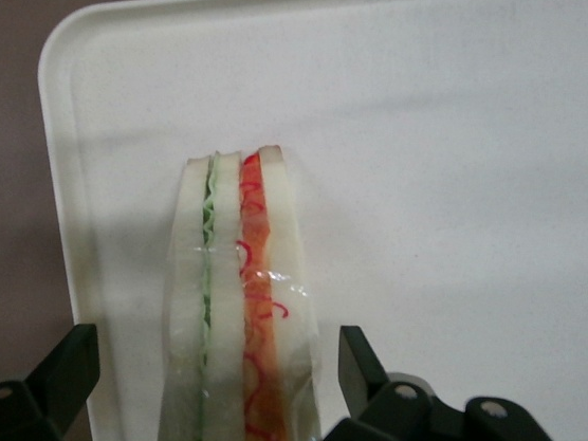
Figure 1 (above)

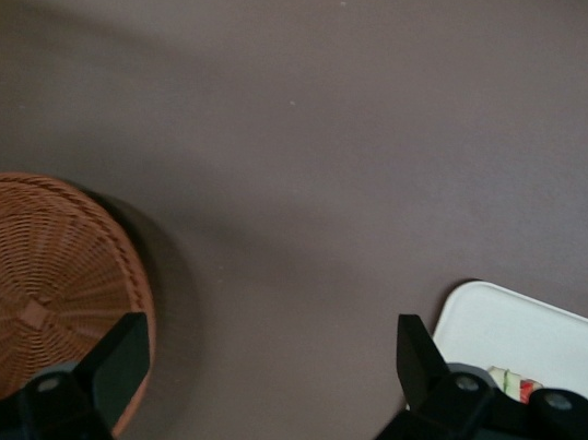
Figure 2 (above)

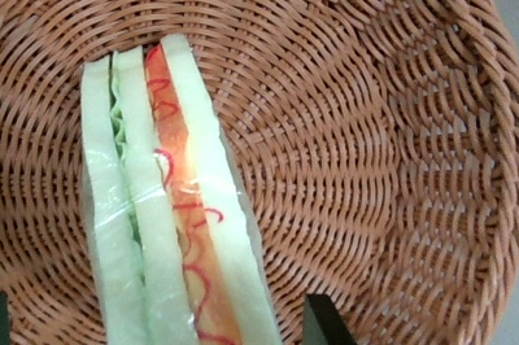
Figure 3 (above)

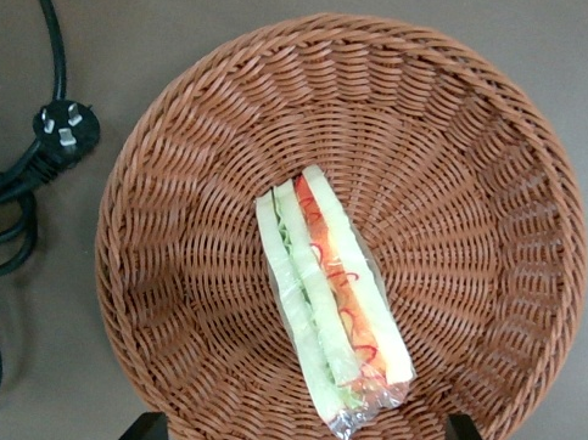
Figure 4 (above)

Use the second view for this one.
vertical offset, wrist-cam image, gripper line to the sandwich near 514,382 17.2 centimeters down.
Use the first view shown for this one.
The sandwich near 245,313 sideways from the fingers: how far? 0.9 centimeters right.
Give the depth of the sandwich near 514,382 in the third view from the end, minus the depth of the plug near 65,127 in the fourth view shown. 10.3 centimeters.
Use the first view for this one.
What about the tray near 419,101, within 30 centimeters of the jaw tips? Yes.
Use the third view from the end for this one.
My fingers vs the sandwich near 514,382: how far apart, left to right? 20.7 centimeters right.
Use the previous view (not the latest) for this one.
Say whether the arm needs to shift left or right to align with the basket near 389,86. Right.
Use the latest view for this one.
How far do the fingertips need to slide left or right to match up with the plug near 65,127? 16.2 centimeters left.
